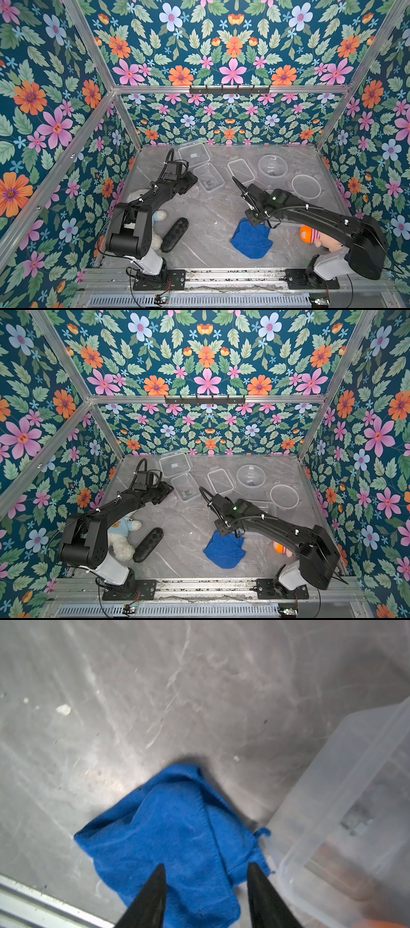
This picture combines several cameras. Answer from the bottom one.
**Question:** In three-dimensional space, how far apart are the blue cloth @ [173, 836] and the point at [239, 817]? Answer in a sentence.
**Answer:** The direct distance between the blue cloth @ [173, 836] and the point at [239, 817] works out to 7.4 cm.

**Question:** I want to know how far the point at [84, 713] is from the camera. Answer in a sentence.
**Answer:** From the lens, the point at [84, 713] is about 17.5 cm away.

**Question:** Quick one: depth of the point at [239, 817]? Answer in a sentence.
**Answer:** The distance between the lens and the point at [239, 817] is 19.9 cm.

